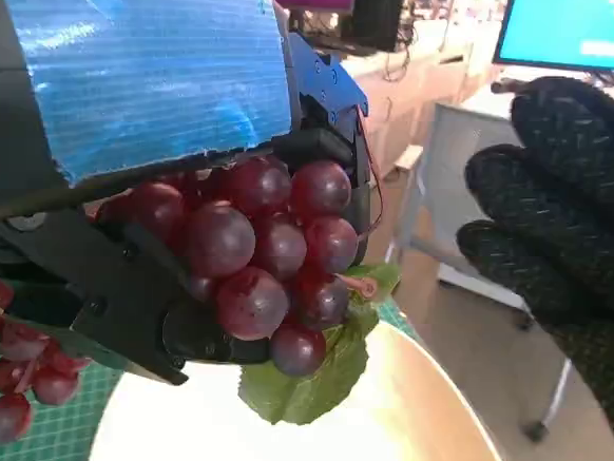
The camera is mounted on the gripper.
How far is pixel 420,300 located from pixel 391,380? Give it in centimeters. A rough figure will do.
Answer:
about 150 cm
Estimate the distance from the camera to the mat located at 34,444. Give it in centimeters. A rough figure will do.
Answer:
about 28 cm
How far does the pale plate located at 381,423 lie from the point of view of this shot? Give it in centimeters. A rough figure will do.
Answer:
about 32 cm
